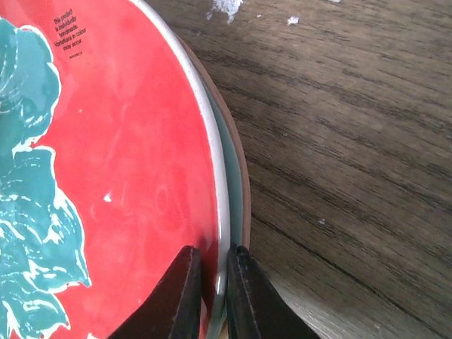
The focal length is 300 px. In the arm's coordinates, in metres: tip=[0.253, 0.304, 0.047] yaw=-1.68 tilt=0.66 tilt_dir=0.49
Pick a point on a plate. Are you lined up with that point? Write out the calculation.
Plate: pixel (97, 169)
Going straight down, the gripper lands at: (213, 264)
Offset right in the picture ≈ -0.060 m
Offset up in the picture ≈ 0.032 m
Picture right, in the arm's axes = (cos(yaw), sin(yaw)) = (cos(-1.68), sin(-1.68)) = (-0.109, -0.994)
Picture up, in the arm's axes = (-sin(yaw), cos(yaw)) = (0.994, -0.109)
Move = offset right × picture right + offset up × picture up = -0.060 × (-0.109, -0.994) + 0.032 × (0.994, -0.109) = (0.038, 0.056) m
Goal = tip + move = (0.253, 0.304) + (0.038, 0.056) = (0.291, 0.360) m
Distance to move = √(0.038² + 0.056²) = 0.068 m
Lined up (within 0.02 m)? 0.068 ≥ 0.02, so no
